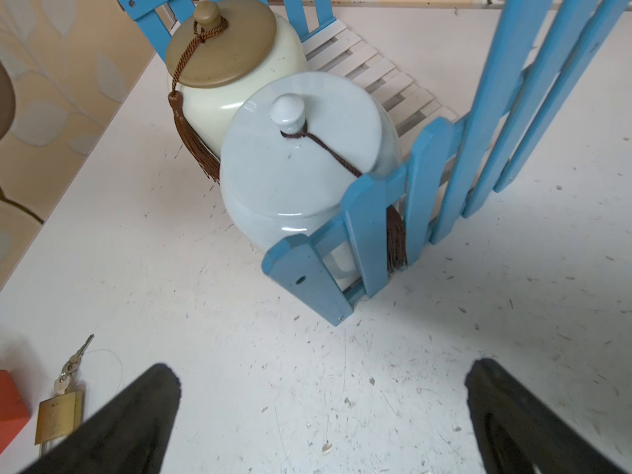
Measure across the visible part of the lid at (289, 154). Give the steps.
Actual size ≈ 9.8 cm
Endpoints: (243, 203), (356, 85)
Size in the image = √((356 - 243)² + (203 - 85)²) = 163 px
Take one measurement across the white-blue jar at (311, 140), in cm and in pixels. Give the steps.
Actual size ≈ 10.8 cm
Endpoints: (226, 207), (370, 95)
Size in the image = √((370 - 226)² + (207 - 95)²) = 182 px
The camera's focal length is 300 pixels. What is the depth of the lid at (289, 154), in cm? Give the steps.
Depth = focal length · actual size / size in the image = 300 · 9.8 / 163 = 18.0 cm
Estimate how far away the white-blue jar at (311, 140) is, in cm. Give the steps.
Depth = focal length · actual size / size in the image = 300 · 10.8 / 182 = 17.8 cm
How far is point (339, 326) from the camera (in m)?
0.258
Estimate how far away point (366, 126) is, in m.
0.175
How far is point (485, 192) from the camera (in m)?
0.244
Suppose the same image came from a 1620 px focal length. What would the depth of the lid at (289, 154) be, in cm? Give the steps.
Depth = focal length · actual size / size in the image = 1620 · 9.8 / 163 = 97.4 cm
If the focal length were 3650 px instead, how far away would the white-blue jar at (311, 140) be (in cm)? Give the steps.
Depth = focal length · actual size / size in the image = 3650 · 10.8 / 182 = 216.6 cm
